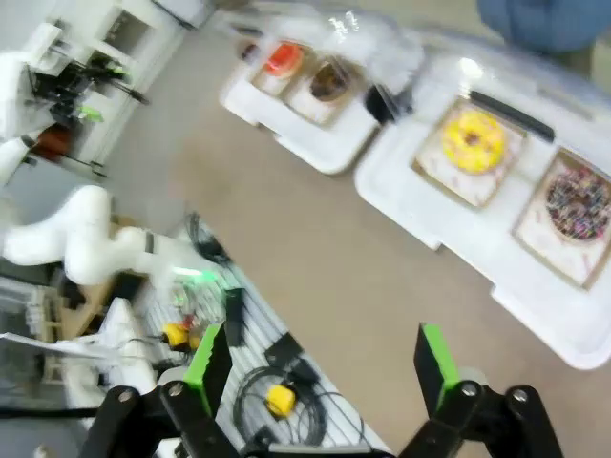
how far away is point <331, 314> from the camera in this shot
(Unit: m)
0.542
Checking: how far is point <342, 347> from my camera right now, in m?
0.515
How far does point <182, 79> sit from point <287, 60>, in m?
2.740
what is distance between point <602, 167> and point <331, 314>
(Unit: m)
0.470
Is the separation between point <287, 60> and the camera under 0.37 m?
no
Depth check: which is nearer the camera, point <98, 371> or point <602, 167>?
point <602, 167>
